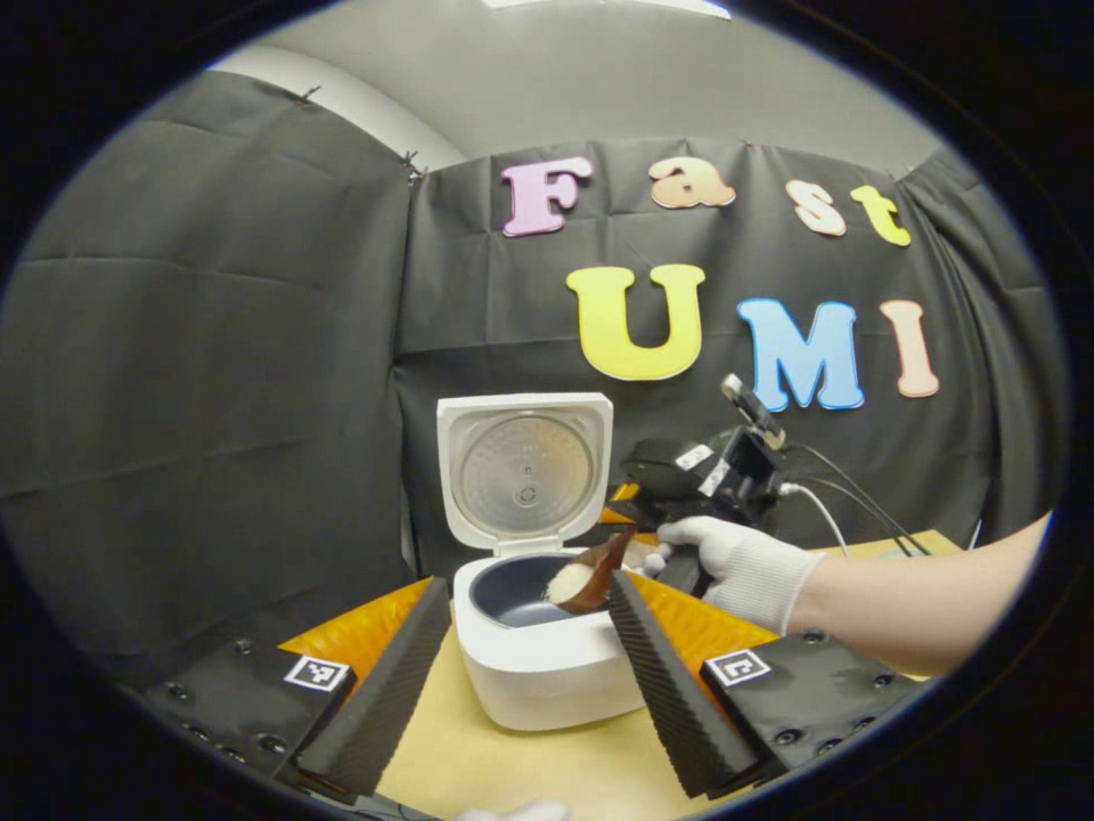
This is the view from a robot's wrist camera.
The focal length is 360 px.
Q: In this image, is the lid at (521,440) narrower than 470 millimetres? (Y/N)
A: Y
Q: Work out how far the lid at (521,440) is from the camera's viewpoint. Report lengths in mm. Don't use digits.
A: Five hundred five millimetres
